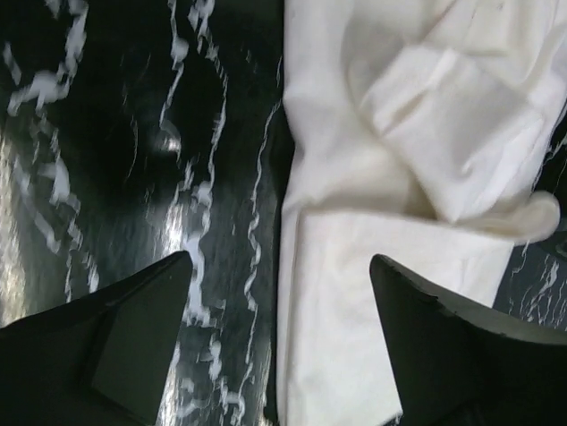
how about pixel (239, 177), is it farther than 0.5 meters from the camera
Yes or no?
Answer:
No.
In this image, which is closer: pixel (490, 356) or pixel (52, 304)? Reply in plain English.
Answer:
Of pixel (490, 356) and pixel (52, 304), the camera is closer to pixel (490, 356).
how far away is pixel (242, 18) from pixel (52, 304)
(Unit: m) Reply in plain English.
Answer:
Taking depth into account, pixel (52, 304) and pixel (242, 18) are 0.165 meters apart.
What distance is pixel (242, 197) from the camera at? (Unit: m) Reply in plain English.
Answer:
The z-distance from the camera to pixel (242, 197) is 0.194 meters.
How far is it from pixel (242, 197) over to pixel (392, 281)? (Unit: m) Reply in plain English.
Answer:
A string stretched from pixel (242, 197) to pixel (392, 281) would measure 0.101 meters.
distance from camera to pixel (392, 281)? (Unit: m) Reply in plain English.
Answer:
The camera sees pixel (392, 281) at a depth of 0.121 meters.
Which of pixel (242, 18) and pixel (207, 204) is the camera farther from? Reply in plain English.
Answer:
Between pixel (242, 18) and pixel (207, 204), the one lying at greater depth is pixel (207, 204).
